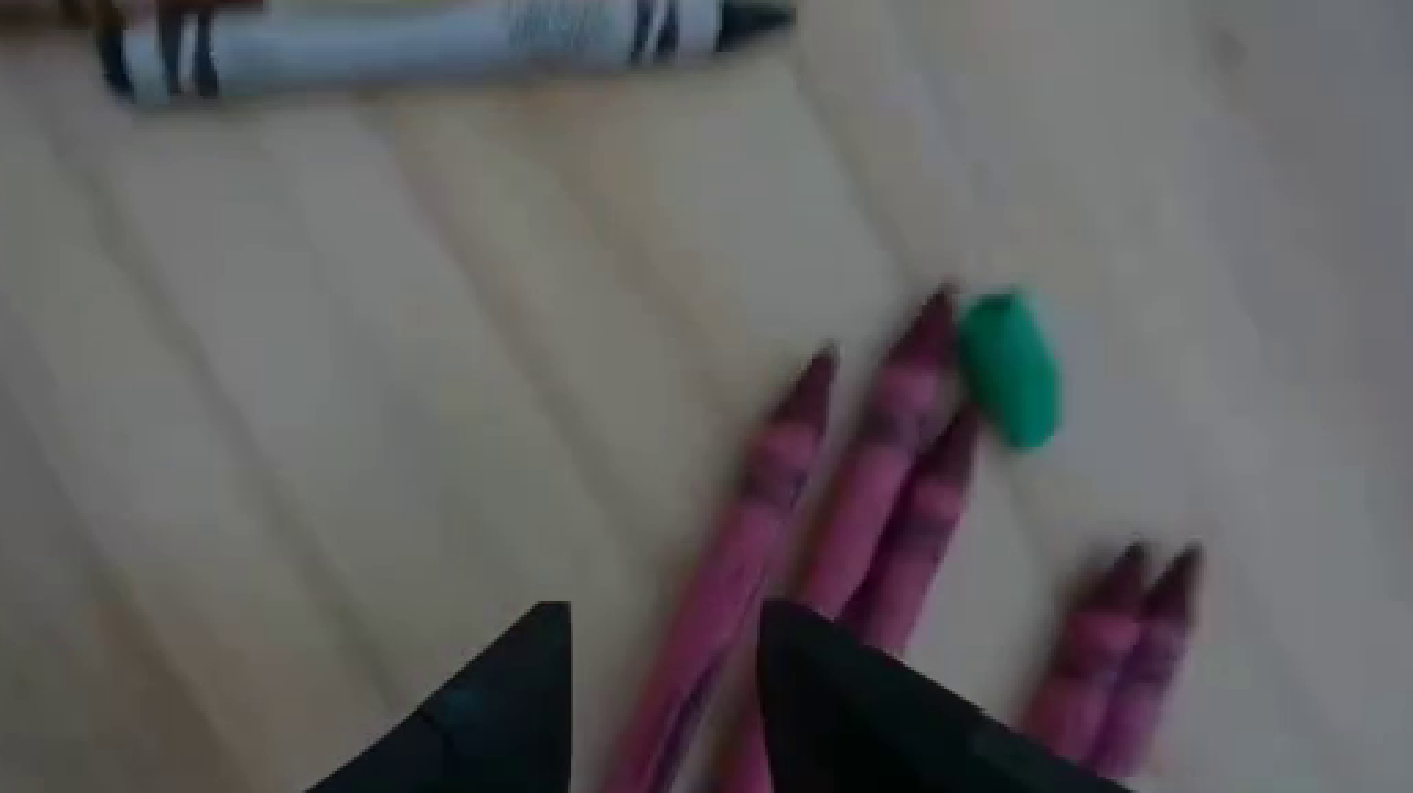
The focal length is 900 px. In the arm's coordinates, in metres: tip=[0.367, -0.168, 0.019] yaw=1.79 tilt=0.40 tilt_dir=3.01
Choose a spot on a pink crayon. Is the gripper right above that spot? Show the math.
Pink crayon: at (720, 602)
Where the gripper would land: (629, 613)
Gap right in the picture ≈ 0.013 m
Gap up in the picture ≈ 0.001 m
Picture right, in the arm's axes = (cos(yaw), sin(yaw)) = (cos(1.79), sin(1.79)) = (-0.217, 0.976)
Picture up, in the arm's axes = (-sin(yaw), cos(yaw)) = (-0.976, -0.217)
Move = gap right × picture right + gap up × picture up = 0.013 × (-0.217, 0.976) + 0.001 × (-0.976, -0.217) = (-0.004, 0.012) m
Target = tip + move = (0.367, -0.168) + (-0.004, 0.012) = (0.363, -0.156) m
Length of the move = √((-0.004)² + 0.012²) = 0.013 m
Lined up (within 0.02 m)? 0.013 < 0.02, so yes
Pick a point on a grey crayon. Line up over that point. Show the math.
Grey crayon: at (215, 53)
Where the gripper would land: (629, 613)
Gap right in the picture ≈ -0.057 m
Gap up in the picture ≈ 0.074 m
Picture right, in the arm's axes = (cos(yaw), sin(yaw)) = (cos(1.79), sin(1.79)) = (-0.217, 0.976)
Picture up, in the arm's axes = (-sin(yaw), cos(yaw)) = (-0.976, -0.217)
Move = gap right × picture right + gap up × picture up = -0.057 × (-0.217, 0.976) + 0.074 × (-0.976, -0.217) = (-0.060, -0.072) m
Target = tip + move = (0.367, -0.168) + (-0.060, -0.072) = (0.307, -0.240) m
Length of the move = √((-0.060)² + (-0.072)²) = 0.094 m
Already lined up (within 0.02 m)? 0.094 ≥ 0.02, so no
